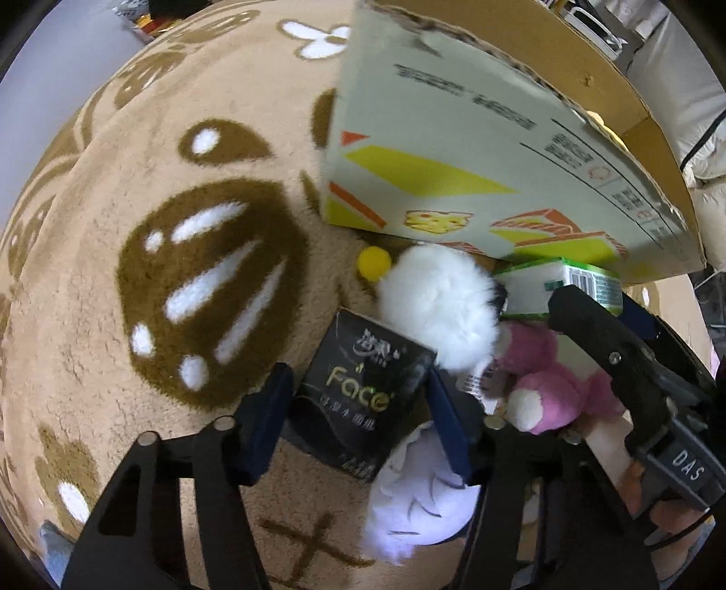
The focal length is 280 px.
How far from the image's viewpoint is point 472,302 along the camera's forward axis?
0.105 m

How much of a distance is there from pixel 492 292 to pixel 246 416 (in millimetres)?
105

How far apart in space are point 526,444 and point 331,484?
0.326 ft

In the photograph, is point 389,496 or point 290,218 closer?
point 389,496

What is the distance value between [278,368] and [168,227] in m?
0.095

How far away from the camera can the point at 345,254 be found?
13.8 cm

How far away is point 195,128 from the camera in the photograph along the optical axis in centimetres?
12.7

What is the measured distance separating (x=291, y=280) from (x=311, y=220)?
0.032 metres

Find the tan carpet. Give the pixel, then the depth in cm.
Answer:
(136,204), 11.7 cm

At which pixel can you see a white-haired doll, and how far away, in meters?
(418, 499), 0.079 meters

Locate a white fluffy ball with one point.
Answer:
(435,308)

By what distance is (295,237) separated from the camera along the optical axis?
5.25 inches

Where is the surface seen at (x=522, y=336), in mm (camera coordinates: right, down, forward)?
(82, 21, 123)

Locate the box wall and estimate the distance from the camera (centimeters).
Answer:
(453, 158), 7.0 centimeters

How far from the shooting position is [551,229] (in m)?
0.099

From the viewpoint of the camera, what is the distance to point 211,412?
115 millimetres

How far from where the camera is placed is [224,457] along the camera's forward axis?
0.197 feet

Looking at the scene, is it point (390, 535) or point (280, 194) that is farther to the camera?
point (280, 194)

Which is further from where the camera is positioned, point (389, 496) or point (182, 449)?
point (389, 496)

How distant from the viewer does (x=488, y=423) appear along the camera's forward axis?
73 millimetres

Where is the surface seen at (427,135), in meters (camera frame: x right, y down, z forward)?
(0.018, -0.041, 0.062)
